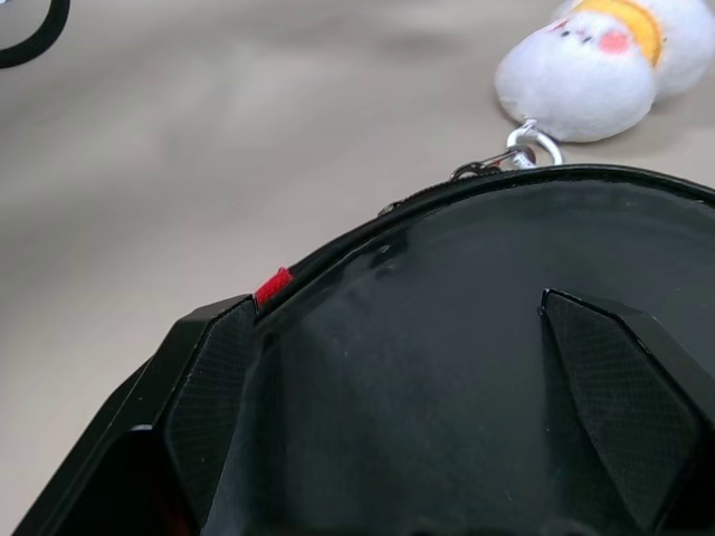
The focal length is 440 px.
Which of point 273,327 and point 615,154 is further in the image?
point 615,154

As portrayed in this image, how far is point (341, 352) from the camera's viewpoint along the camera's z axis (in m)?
0.103

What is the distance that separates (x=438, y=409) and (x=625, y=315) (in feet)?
0.135

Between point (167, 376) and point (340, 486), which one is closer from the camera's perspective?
point (167, 376)

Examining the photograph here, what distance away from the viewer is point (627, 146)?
15.6 centimetres

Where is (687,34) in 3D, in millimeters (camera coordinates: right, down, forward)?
(110, -77, 144)

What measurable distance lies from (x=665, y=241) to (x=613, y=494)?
0.209ft

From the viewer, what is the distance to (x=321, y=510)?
0.294 ft

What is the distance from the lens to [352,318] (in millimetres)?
106

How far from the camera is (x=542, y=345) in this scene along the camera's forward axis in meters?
0.100

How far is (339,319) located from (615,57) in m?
0.124

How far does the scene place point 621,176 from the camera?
119mm

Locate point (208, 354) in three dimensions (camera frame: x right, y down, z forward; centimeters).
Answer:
(-2.3, 1.4, 7.1)

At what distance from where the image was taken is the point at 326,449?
9.3 cm

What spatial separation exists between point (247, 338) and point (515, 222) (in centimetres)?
7.3

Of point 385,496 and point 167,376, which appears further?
point 385,496

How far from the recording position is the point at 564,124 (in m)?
0.153
